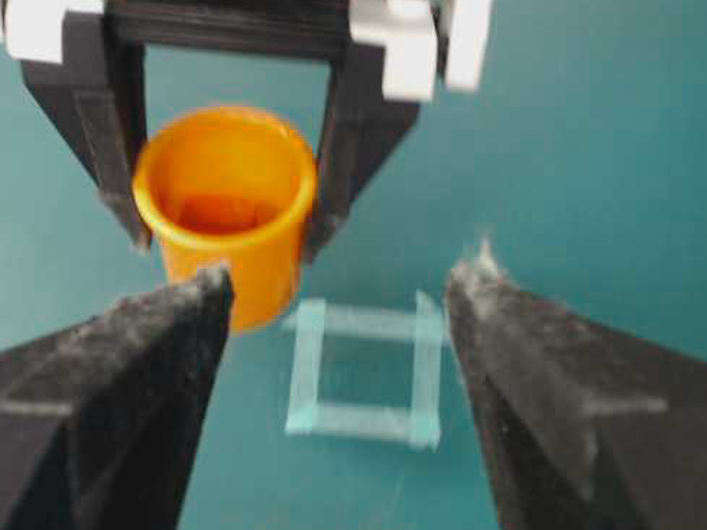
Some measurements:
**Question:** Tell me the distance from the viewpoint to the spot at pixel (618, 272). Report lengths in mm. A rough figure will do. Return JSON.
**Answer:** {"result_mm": 455}

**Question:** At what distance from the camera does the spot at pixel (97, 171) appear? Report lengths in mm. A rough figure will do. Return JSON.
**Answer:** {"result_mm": 293}

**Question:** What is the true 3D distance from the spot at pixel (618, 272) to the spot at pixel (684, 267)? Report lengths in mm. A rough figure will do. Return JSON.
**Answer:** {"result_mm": 34}

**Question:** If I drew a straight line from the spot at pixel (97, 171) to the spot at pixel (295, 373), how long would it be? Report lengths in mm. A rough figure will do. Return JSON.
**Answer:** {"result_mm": 155}

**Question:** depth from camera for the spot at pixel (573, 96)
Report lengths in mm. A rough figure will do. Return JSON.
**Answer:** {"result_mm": 505}

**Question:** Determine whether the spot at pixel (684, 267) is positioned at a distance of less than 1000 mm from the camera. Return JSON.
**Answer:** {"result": true}

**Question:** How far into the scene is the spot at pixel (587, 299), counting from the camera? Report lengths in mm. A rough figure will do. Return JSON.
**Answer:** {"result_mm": 447}

